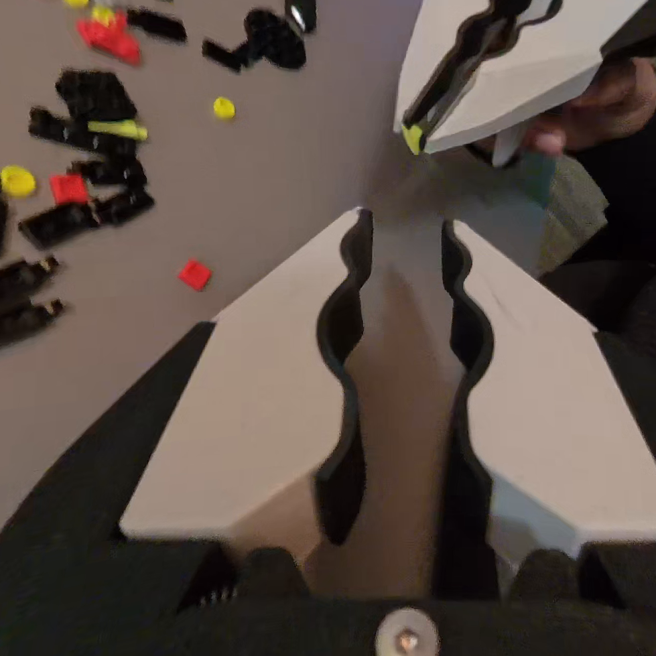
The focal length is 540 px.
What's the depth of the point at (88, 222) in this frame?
0.166 m
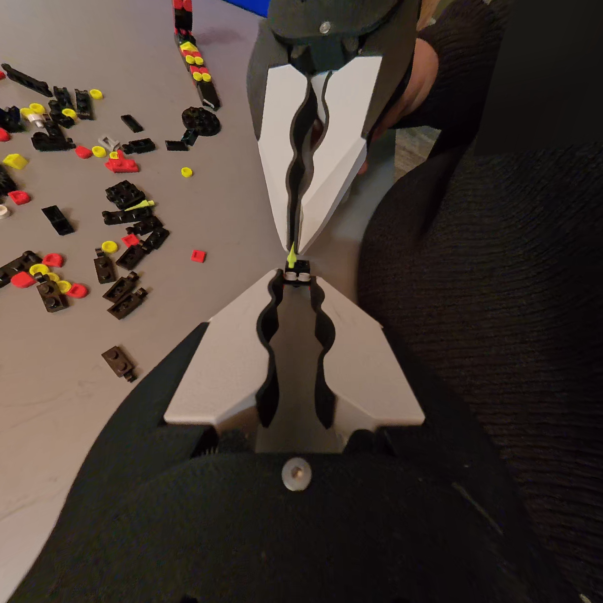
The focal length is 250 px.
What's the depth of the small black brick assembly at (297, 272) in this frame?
0.148 m
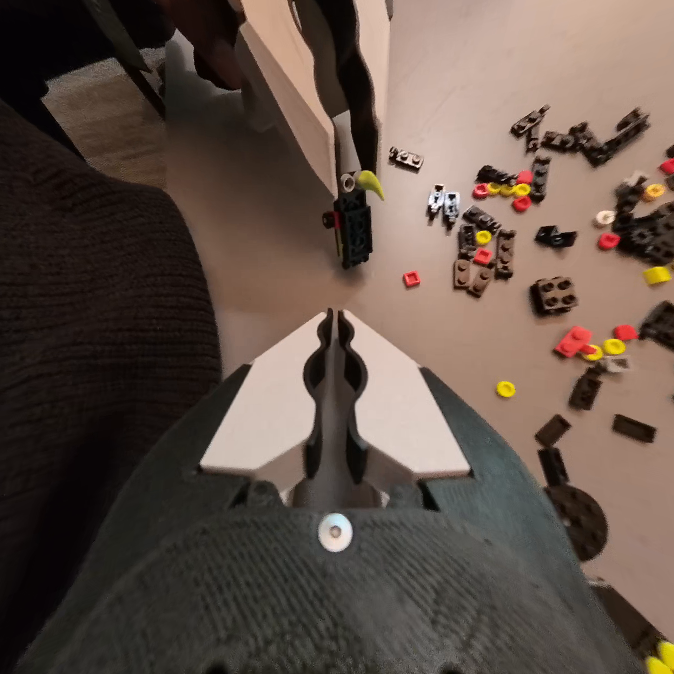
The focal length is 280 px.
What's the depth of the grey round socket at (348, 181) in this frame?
0.133 m
